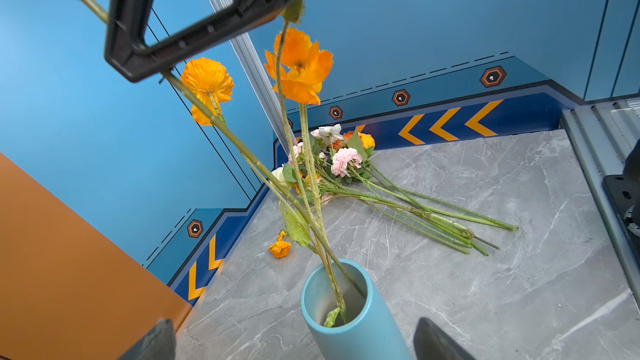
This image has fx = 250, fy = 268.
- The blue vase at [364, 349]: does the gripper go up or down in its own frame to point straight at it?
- down
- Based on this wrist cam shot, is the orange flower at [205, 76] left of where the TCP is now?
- yes
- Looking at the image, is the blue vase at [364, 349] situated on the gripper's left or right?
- right
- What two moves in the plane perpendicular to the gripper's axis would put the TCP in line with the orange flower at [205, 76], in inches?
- 4.1 in to the left / 2.8 in up
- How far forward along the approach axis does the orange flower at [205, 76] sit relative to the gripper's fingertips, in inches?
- 10.4 in
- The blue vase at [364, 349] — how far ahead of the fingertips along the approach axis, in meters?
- 0.073 m
